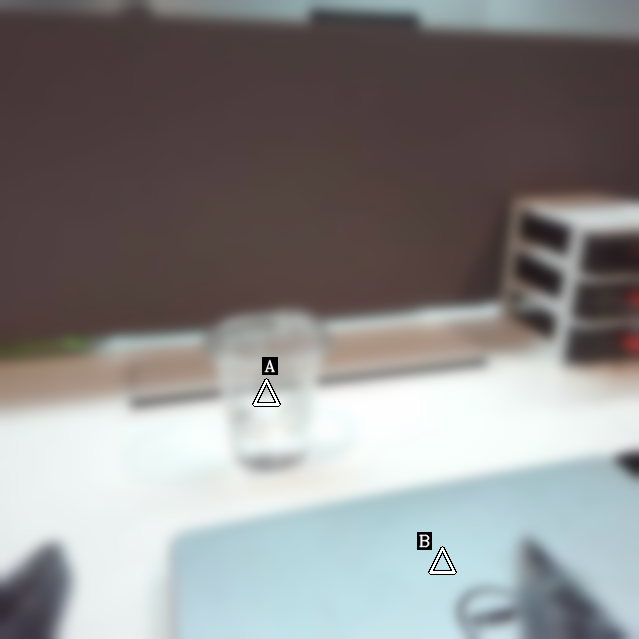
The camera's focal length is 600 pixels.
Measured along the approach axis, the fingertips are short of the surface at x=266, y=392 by 28 centimetres.
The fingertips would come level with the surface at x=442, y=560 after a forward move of 18 centimetres.
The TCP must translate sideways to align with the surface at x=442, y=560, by 6 centimetres right.
